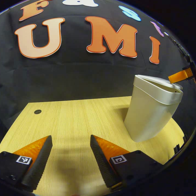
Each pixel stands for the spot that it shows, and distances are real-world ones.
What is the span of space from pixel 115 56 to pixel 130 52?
0.412 ft

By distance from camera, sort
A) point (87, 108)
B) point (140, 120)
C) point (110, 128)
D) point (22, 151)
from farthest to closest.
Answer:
point (87, 108) > point (110, 128) > point (140, 120) > point (22, 151)

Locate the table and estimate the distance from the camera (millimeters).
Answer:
[70,119], 440 millimeters

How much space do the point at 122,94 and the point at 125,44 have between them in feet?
1.414

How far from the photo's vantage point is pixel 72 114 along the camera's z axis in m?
0.483

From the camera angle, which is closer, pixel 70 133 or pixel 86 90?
pixel 70 133

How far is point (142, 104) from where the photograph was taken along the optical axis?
30.3cm

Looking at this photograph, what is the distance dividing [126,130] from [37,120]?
1.601 ft

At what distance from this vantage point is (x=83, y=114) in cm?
49.3

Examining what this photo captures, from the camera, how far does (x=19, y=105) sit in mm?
464

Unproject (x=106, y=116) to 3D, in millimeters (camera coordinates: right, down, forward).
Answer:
(54, 119, 501)

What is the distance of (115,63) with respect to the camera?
0.534 metres

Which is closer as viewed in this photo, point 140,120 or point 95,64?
point 140,120

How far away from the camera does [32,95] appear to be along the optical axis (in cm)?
48.1

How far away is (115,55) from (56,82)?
1.431ft

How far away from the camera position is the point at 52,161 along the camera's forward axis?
8.05 inches

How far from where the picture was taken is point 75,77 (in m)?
0.521

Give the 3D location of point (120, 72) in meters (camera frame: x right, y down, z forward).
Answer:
(0.168, -0.199, 0.580)
